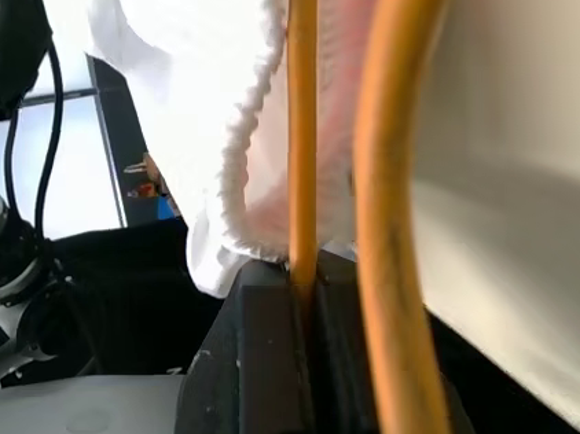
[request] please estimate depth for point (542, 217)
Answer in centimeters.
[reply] 12.0
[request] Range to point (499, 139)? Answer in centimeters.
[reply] 12.0
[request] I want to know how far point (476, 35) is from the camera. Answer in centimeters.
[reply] 11.6
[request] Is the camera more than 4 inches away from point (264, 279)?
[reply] no
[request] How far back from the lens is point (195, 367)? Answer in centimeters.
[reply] 7.3
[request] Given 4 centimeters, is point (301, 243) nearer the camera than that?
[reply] no
